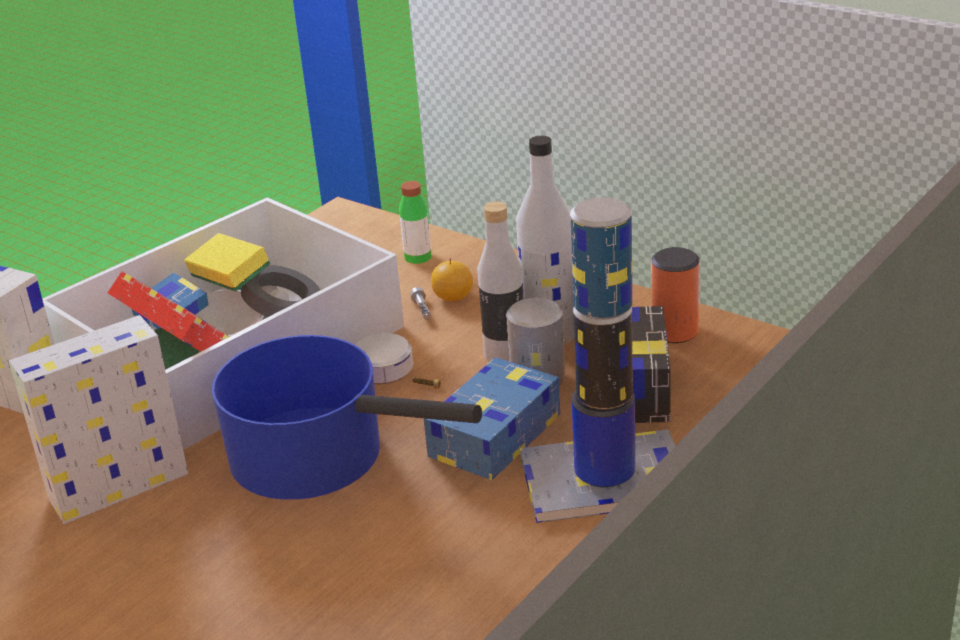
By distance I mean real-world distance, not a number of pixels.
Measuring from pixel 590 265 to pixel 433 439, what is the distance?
35.8 cm

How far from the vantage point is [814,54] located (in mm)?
2007

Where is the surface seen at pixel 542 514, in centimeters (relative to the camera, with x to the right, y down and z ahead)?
(7.3, 22.8, 161.7)

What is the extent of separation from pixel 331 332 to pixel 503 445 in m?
0.351

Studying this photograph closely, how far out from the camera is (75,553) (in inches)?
64.17

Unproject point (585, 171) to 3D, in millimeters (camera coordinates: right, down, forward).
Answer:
(181, -255, 2372)

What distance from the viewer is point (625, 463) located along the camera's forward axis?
1.630 metres

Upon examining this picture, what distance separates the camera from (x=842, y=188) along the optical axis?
81.89 inches

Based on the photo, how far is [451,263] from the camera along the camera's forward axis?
2054 mm

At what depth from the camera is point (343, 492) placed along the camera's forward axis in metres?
1.695

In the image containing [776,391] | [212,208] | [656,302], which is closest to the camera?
[776,391]

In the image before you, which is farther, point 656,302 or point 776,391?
point 656,302

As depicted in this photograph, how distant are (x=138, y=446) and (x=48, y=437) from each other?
115 mm

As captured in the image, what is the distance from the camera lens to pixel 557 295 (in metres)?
1.904

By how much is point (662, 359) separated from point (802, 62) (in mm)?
563

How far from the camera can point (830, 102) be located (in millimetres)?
2027

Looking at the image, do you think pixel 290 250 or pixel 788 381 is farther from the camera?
pixel 290 250
